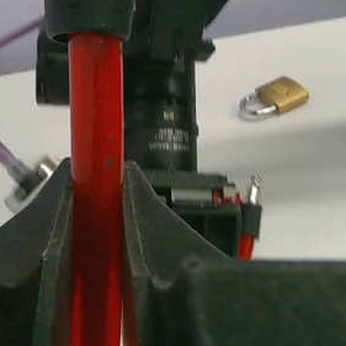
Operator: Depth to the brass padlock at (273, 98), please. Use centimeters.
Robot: I'd say 53.3cm.
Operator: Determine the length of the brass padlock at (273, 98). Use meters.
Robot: Probably 0.073m.
